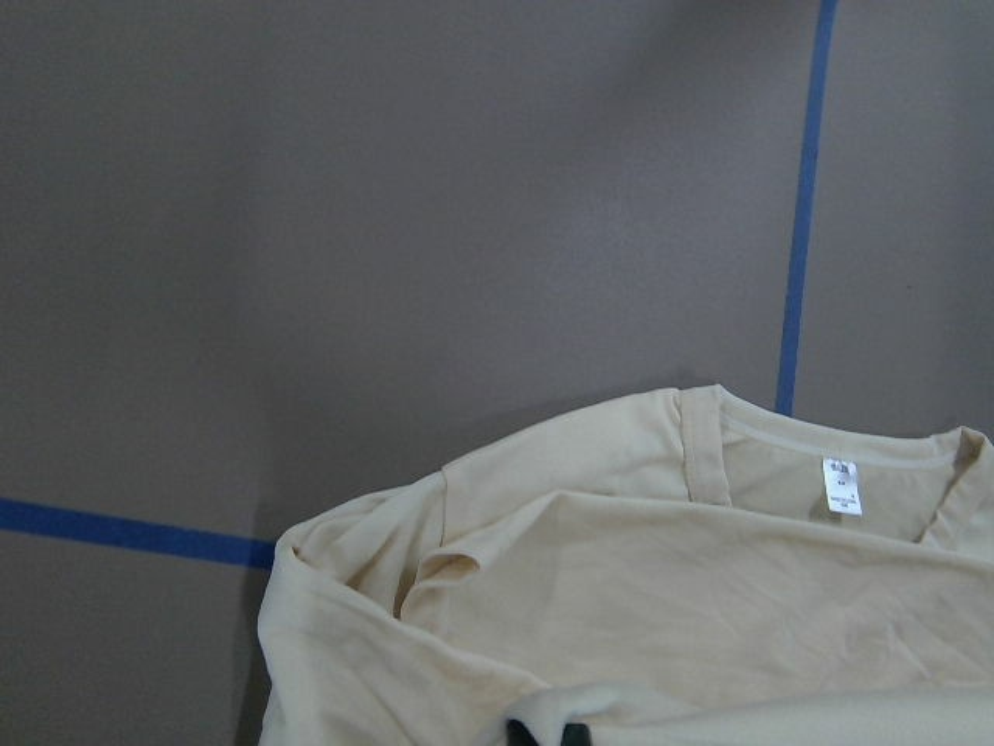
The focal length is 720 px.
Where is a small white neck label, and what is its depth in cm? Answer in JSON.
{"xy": [841, 473], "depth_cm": 35.5}
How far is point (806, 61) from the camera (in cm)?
38.1
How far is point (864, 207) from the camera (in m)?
0.383
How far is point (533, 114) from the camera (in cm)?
32.6
